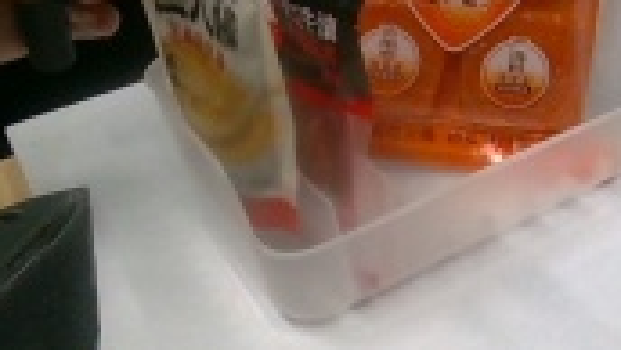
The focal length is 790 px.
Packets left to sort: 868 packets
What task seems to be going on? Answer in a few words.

handling packaged food in a container

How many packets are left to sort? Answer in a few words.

868 packets

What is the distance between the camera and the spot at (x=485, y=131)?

43.2 cm.

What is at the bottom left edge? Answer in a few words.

a dark gripper finger

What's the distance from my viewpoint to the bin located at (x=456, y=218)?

36.5 cm.

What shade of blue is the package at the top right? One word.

Orange

